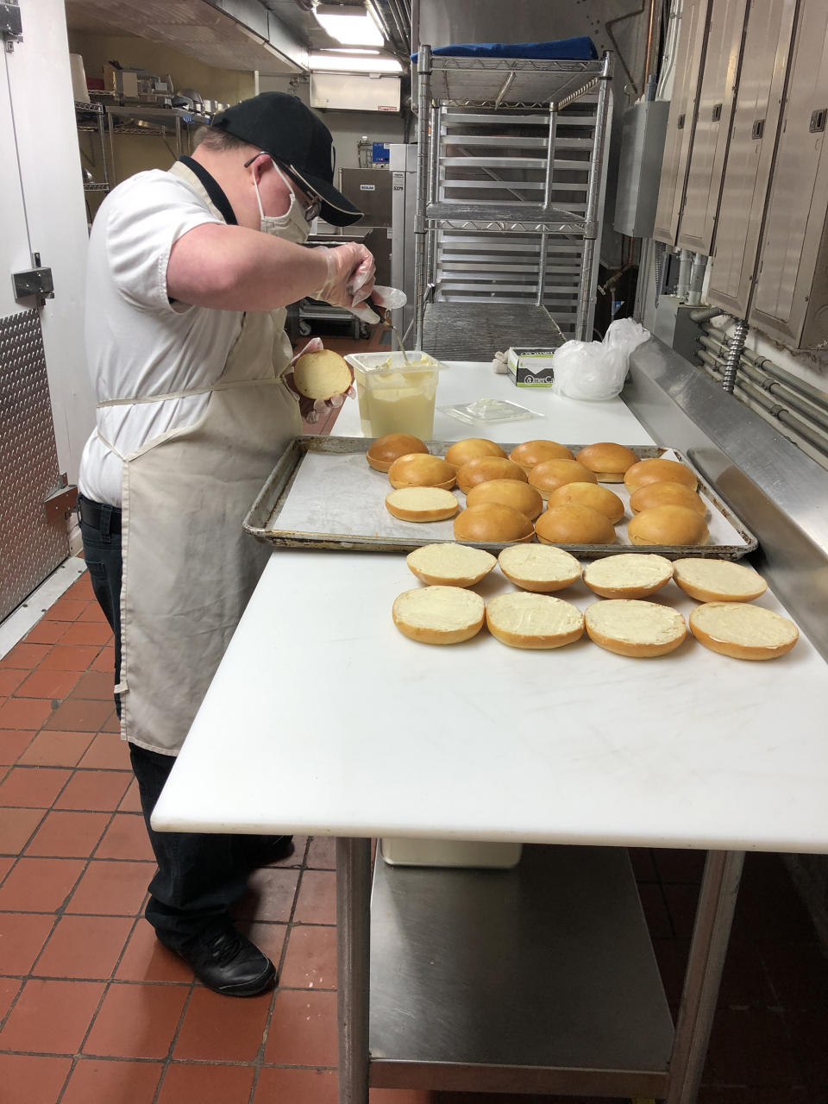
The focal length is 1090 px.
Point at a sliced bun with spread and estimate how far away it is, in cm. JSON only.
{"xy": [742, 630], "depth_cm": 129.7}
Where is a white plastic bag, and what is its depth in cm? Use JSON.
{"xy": [598, 362], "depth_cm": 222.1}
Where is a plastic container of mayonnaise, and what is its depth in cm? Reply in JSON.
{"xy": [395, 392], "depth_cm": 190.0}
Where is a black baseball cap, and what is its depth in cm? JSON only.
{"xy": [291, 146], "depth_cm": 153.4}
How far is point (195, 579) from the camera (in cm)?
159.1
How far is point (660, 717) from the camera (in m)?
1.189
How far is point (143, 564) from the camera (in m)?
1.559
